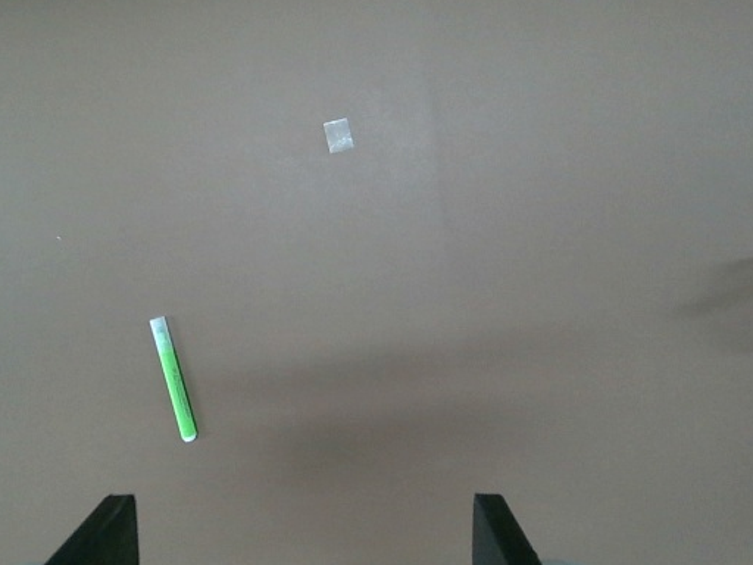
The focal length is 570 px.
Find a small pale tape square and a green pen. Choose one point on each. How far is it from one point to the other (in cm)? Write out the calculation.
Small pale tape square: pixel (340, 139), depth ≈ 55.7 cm
Green pen: pixel (159, 328), depth ≈ 58.0 cm
Gap across the image ≈ 26.2 cm
Depth gap = 58.0 - 55.7 = 2.3 cm
Total distance = √(gap across the image² + depth gap²) = √(26.2² + 2.3²) = 26.3 cm
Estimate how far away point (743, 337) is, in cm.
55.7
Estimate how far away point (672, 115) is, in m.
0.539
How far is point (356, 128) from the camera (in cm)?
55.5
